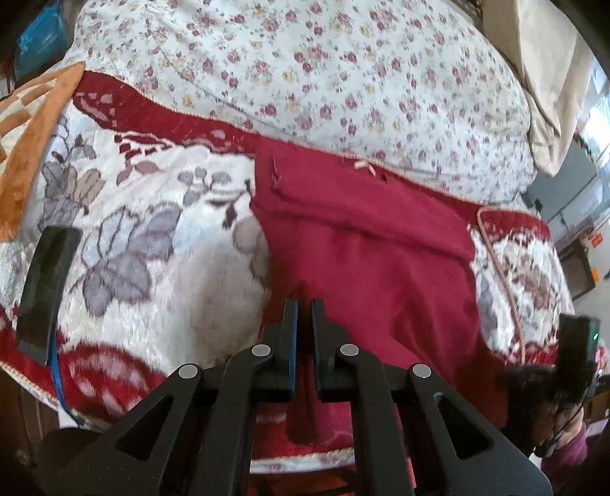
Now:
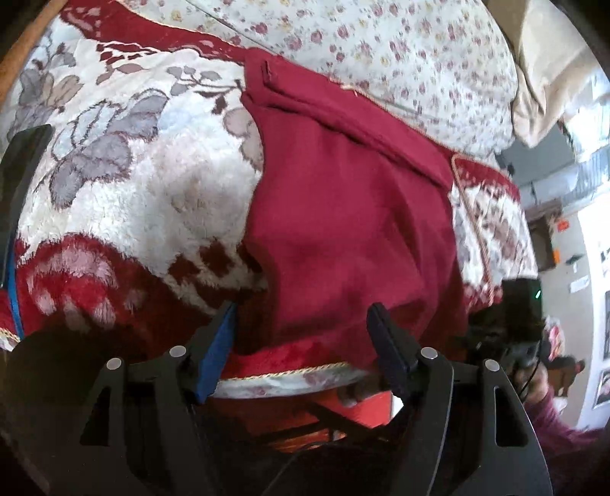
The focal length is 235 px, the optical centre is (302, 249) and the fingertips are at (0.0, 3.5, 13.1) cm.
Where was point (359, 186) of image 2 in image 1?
[371, 288]
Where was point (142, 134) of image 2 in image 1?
[158, 254]
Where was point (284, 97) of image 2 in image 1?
[290, 204]
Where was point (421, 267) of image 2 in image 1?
[438, 355]
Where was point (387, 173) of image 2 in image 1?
[402, 264]
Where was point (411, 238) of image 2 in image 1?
[428, 329]
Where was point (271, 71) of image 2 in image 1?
[277, 172]
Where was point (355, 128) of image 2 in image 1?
[366, 224]
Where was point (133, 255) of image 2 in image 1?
[159, 367]
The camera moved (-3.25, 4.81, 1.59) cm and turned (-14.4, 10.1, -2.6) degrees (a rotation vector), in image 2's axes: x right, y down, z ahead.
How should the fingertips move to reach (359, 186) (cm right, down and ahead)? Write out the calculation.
Match in image 1: (371, 288)
Lens distortion: too large to triangulate
Depth by eye ≈ 23.9 cm
Right of the camera ≈ 6.1 cm
Down from the camera ≈ -6.7 cm
Offset = (right, down, depth) - fingertips = (6.1, -6.7, 23.9) - (0.0, 3.5, 13.1) = (6.1, -10.2, 10.8) cm
If I closed now, would that point be between the fingertips? no
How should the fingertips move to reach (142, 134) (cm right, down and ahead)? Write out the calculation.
Match in image 1: (158, 254)
Lens distortion: too large to triangulate
Depth by eye ≈ 14.3 cm
Right of the camera ≈ -13.2 cm
Down from the camera ≈ -9.5 cm
Offset = (right, down, depth) - fingertips = (-13.2, -9.5, 14.3) - (0.0, 3.5, 13.1) = (-13.2, -13.0, 1.2) cm
If I closed now, would that point be between the fingertips? no
